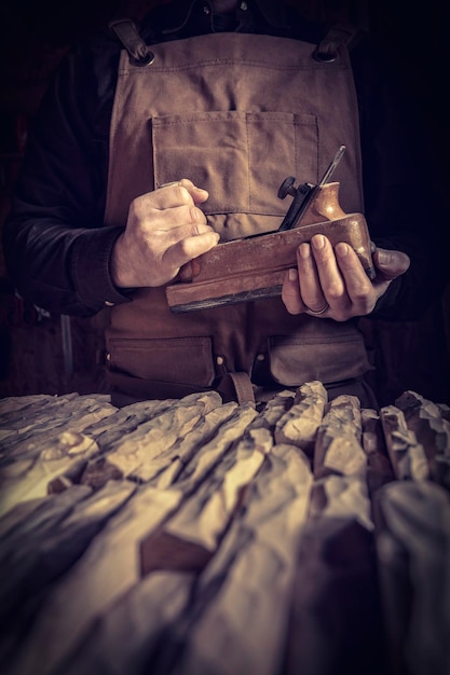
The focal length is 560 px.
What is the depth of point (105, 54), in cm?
76.3
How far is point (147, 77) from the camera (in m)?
0.724
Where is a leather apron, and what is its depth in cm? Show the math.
Pixel: (241, 171)
Endpoints: (218, 385), (241, 36)
Span in pixels = sqrt((241 - 218)^2 + (385 - 36)^2) = 350 px
Real span ≈ 45.2 cm
Distance = focal length * real span / span in pixels = 560 * 45.2 / 350 = 72.3 cm
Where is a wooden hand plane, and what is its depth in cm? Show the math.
Pixel: (270, 251)
Endpoints: (168, 305), (360, 215)
Span in pixels = sqrt((360 - 168)^2 + (305 - 215)^2) = 212 px
Real span ≈ 22.4 cm
Distance = focal length * real span / span in pixels = 560 * 22.4 / 212 = 59.2 cm
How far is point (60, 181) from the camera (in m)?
0.816
